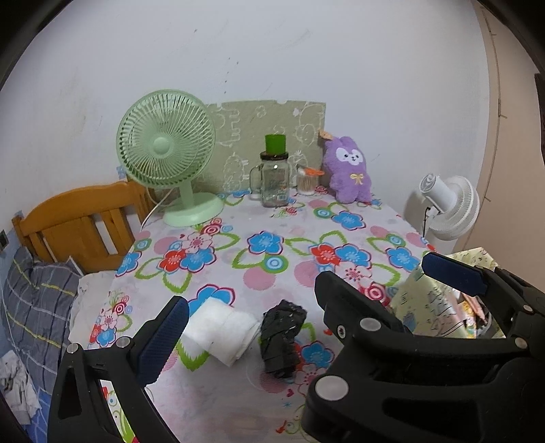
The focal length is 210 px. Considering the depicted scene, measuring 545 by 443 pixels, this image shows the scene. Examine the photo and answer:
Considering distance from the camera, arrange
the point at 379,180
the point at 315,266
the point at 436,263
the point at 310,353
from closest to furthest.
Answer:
the point at 436,263 → the point at 310,353 → the point at 315,266 → the point at 379,180

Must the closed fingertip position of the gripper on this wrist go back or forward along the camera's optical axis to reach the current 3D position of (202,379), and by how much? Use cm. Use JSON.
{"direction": "forward", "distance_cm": 7.0}

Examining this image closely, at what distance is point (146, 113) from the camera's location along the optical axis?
0.29 metres

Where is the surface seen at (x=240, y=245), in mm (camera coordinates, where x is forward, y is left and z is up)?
(421, 70, -15)

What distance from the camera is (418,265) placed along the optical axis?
8.55 inches

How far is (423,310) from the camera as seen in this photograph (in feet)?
0.64

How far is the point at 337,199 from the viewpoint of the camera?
578mm

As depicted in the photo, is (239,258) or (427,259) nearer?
(427,259)

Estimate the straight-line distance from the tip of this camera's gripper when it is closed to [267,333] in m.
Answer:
0.13

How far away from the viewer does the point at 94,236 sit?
1.950 ft

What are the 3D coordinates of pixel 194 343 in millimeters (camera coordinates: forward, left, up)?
(242, 108, -142)

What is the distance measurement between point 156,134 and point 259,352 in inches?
15.90

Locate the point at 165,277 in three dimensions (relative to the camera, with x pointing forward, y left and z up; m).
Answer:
(0.341, 0.201, -0.072)

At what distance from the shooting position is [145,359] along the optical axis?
61mm

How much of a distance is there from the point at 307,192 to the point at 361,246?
0.28 meters

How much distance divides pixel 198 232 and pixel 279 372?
0.36 metres

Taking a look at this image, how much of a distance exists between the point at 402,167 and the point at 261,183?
603 millimetres

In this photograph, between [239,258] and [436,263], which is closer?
[436,263]

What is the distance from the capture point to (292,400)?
0.18m

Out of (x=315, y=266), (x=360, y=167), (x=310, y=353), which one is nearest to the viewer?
(x=310, y=353)

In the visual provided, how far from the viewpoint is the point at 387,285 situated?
0.32 meters

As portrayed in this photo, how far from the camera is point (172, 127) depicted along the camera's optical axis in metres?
0.32

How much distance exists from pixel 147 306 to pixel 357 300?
0.33 metres

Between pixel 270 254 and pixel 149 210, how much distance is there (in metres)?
0.46

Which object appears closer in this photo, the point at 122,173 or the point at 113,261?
the point at 122,173

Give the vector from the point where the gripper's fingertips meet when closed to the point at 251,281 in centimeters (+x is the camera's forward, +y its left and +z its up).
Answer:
(20.9, 3.9, -3.7)

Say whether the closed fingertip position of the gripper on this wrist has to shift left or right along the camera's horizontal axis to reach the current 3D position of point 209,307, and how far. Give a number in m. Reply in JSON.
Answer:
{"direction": "left", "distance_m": 0.088}
